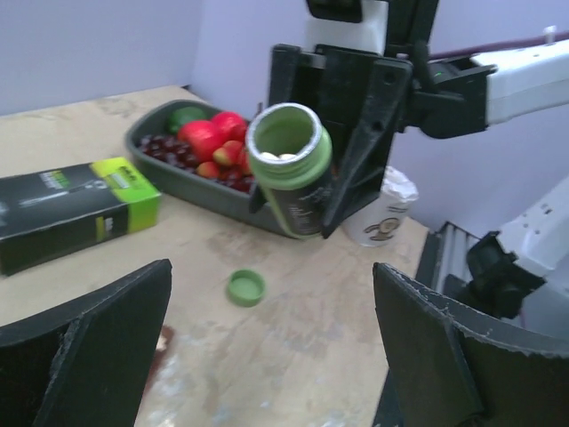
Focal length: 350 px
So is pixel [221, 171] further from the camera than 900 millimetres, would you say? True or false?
False.
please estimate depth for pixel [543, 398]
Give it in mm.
52
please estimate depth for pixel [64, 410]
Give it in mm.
78
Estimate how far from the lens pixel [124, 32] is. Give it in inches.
26.5
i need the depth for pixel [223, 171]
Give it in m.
0.581
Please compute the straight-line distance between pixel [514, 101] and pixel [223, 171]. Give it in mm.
416
